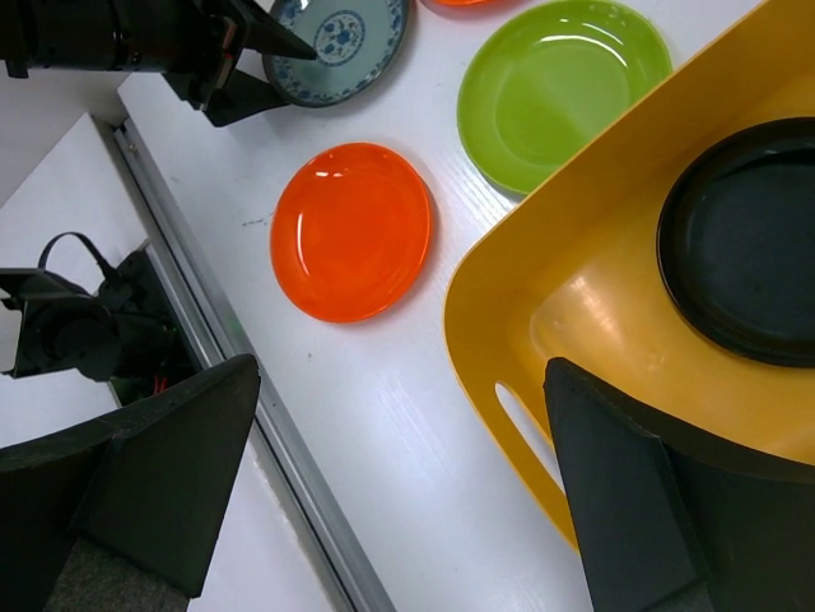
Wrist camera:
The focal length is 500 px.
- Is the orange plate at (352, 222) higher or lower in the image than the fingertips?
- higher
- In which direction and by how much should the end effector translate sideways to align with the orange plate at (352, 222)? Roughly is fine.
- 5 cm left
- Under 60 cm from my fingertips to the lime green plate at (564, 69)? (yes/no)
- yes
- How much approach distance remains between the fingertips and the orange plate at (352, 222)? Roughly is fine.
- 24 cm
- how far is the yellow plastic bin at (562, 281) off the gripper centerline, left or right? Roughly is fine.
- 11 cm right
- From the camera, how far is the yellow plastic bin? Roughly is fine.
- 36 cm
